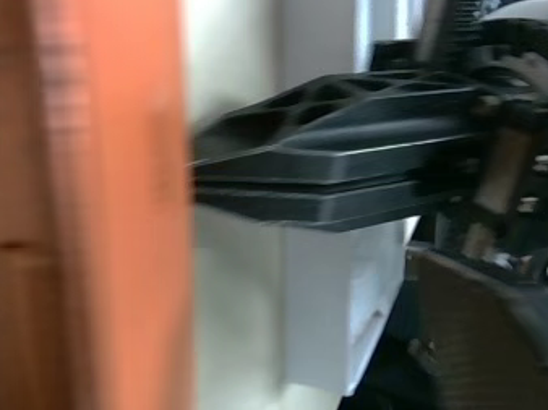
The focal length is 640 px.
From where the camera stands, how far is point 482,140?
0.477 feet

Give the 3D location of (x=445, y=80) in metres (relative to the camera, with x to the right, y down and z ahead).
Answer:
(0.039, -0.029, 0.152)

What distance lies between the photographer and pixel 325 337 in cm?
21.0

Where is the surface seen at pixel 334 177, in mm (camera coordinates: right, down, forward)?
(12, -5, 129)

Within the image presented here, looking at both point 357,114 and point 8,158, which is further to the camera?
point 357,114

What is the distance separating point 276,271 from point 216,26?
85mm

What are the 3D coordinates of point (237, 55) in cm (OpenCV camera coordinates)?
(-0.9, -3.5, 15.2)

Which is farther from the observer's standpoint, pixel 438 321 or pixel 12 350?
pixel 438 321

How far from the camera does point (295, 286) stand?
0.206 m

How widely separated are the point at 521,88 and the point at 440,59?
0.022m

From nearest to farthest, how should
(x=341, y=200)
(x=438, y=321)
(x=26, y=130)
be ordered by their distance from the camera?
(x=26, y=130)
(x=438, y=321)
(x=341, y=200)

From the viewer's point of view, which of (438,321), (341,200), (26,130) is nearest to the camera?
(26,130)

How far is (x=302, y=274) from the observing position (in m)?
0.204

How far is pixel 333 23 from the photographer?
0.175 m

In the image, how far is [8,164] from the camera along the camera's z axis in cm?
5.1

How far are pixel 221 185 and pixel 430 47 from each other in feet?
0.235

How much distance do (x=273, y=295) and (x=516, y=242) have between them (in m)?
0.078

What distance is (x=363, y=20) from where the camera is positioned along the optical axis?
0.182 meters

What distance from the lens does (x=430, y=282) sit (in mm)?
100

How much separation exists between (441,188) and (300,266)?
0.067 m

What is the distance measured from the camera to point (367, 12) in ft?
0.606

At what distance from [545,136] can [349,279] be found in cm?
7.9

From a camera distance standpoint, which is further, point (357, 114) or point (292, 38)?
point (292, 38)
